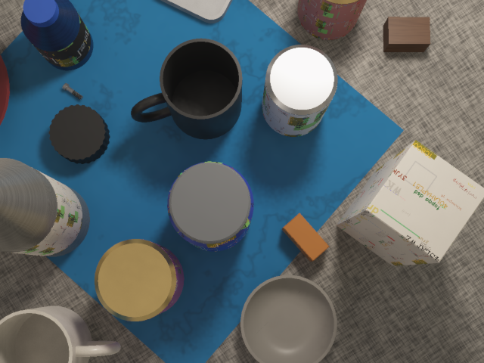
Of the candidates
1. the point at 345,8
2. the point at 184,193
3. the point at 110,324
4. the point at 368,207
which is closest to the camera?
the point at 368,207

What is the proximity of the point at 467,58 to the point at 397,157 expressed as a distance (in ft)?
0.729

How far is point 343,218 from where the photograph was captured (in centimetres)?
79.4

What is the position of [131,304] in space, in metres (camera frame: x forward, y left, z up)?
(0.711, 0.098, -0.110)

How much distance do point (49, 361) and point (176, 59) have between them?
1.090ft

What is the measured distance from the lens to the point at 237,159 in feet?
2.749

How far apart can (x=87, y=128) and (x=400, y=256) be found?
1.104 feet

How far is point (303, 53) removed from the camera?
28.60 inches

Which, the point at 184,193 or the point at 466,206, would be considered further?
the point at 184,193

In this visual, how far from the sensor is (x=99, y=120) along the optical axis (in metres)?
0.812

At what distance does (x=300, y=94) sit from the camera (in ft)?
2.369

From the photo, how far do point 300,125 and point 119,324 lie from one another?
27.6 cm

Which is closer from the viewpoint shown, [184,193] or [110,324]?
[184,193]

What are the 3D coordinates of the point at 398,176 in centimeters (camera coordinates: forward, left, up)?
(64.1, -12.7, 0.4)

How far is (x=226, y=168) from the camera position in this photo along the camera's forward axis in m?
0.704

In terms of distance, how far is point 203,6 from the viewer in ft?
2.803

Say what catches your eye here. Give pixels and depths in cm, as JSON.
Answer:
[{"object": "block", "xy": [406, 34], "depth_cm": 82.5}, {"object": "mug", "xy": [48, 338], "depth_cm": 81.2}]

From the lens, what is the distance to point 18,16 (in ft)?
2.810
